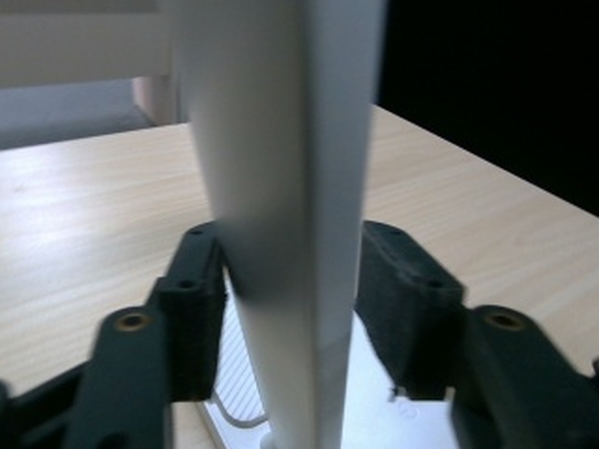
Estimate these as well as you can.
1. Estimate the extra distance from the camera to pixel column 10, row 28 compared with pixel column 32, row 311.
approx. 944 mm
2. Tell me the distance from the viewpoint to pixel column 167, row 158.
approx. 431 mm
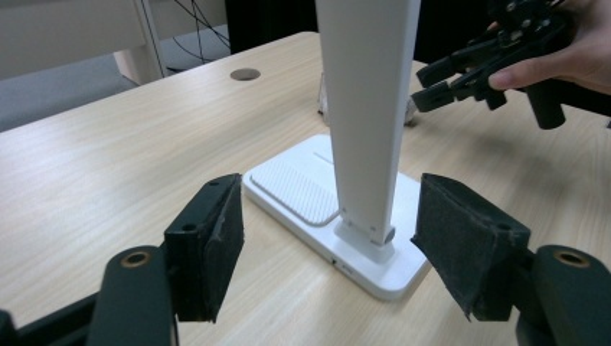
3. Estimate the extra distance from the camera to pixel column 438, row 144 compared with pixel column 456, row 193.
approx. 284 mm
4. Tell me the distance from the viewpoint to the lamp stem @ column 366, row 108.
approx. 135 mm
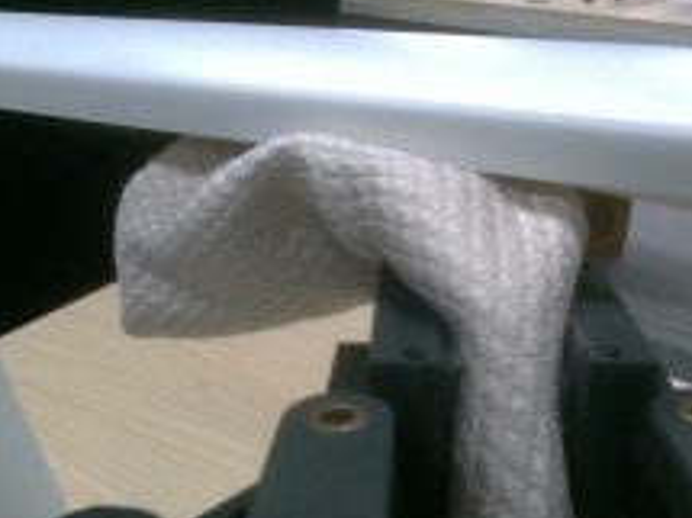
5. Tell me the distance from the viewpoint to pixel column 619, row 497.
approx. 76 mm
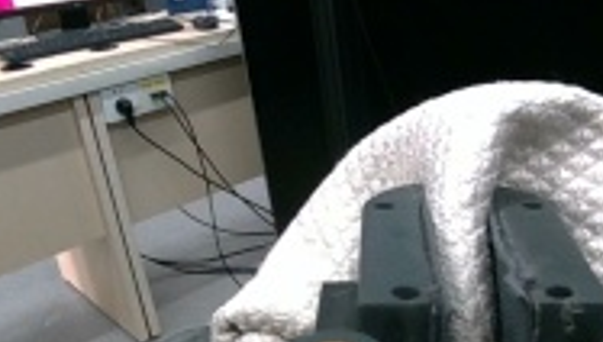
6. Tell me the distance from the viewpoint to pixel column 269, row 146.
approx. 1642 mm
